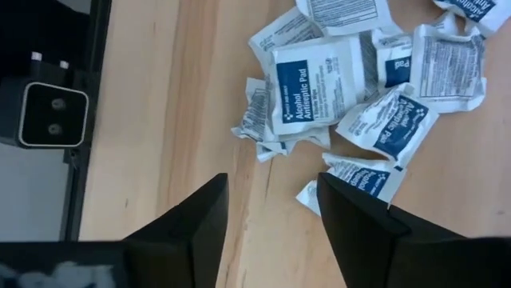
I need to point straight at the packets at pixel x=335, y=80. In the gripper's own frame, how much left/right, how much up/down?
right 3.9 centimeters, up 3.7 centimeters
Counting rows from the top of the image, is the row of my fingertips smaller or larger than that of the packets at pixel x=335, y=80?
larger
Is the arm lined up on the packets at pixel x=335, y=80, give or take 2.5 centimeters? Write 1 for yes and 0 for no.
0
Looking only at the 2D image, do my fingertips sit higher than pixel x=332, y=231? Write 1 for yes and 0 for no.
1
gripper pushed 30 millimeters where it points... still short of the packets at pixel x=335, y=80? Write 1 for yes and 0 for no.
1
